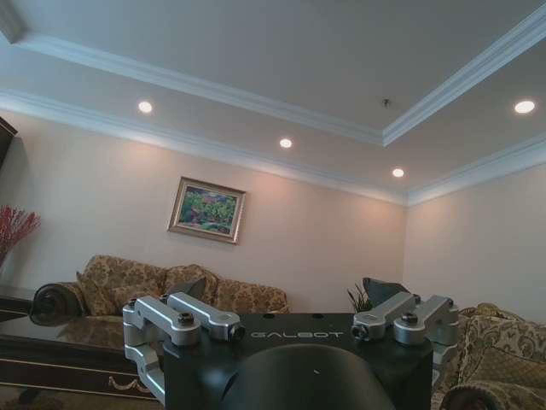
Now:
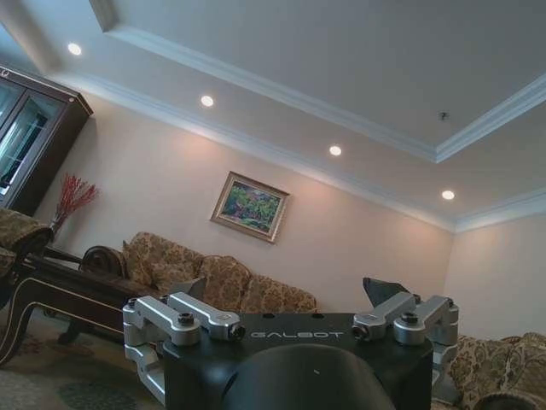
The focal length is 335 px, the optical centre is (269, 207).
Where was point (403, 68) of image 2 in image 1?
[342, 61]
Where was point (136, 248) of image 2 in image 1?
[92, 275]
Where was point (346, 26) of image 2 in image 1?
[281, 24]
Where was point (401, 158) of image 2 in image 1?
[350, 145]
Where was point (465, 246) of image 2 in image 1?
[418, 218]
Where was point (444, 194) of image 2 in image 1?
[394, 172]
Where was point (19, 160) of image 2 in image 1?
out of view
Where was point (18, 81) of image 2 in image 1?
out of view
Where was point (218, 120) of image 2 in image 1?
[161, 124]
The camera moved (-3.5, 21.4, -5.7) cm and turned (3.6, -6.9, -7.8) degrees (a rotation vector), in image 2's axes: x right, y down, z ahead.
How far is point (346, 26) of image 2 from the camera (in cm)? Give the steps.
Same point in image 1: (281, 24)
Lens distortion: small
Corrected for the turn = (281, 24) rotated by (-3.6, 6.9, 7.8) degrees = (344, 54)
Parallax in y = 54 - 26 = 28 px
Pixels from centre = 54 - 207 = -153 px
Depth = (focal length * move down - pixels from centre * move ahead) / parallax = (335 * 21.4 - (-153) * (-5.7)) / 28 = (7169 - 872.1) / 28 = 6296.9 / 28 = 224.9 cm
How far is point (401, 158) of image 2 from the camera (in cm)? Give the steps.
Same point in image 1: (350, 145)
Lens distortion: small
Corrected for the turn = (350, 145) rotated by (-3.6, 6.9, 7.8) degrees = (400, 179)
Parallax in y = 179 - 158 = 21 px
Pixels from centre = 179 - 207 = -28 px
Depth = (focal length * move down - pixels from centre * move ahead) / parallax = (335 * 21.4 - (-28) * (-5.7)) / 21 = (7169 - 159.6) / 21 = 7009.4 / 21 = 333.8 cm
